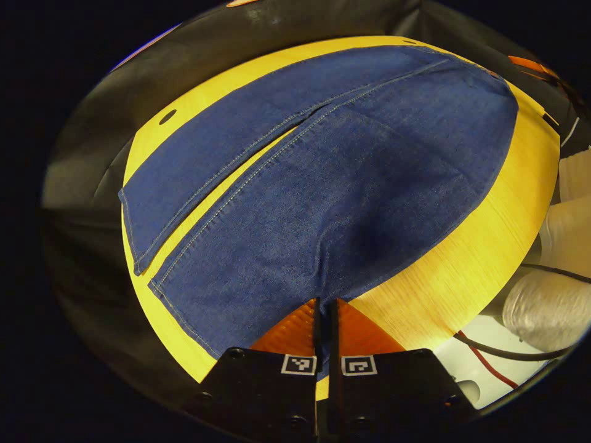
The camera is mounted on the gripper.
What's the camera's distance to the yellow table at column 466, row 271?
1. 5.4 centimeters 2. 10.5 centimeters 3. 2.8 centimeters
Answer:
2
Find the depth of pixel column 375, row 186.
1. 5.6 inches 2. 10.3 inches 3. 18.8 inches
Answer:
1
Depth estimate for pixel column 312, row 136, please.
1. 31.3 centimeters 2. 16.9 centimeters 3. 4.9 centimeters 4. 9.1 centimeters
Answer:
2
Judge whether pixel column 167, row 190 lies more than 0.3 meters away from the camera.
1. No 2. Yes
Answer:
1
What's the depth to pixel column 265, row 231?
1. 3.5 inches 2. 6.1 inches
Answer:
2
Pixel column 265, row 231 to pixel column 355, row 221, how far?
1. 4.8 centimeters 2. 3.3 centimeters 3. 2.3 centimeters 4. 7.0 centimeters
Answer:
4
